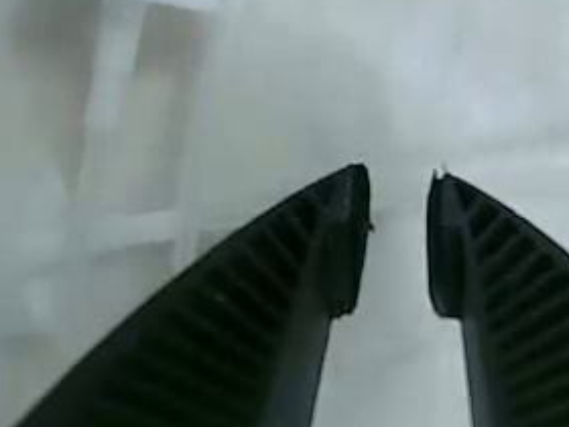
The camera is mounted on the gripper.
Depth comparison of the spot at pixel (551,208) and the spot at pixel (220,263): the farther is the spot at pixel (551,208).
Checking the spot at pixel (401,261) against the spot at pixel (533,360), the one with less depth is the spot at pixel (533,360).
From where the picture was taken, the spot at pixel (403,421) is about 16 cm away.
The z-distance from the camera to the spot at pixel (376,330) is 16 cm.
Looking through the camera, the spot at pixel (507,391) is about 10 cm away.
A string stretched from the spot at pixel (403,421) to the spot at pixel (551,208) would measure 4 cm.
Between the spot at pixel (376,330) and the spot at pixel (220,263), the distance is 5 cm.
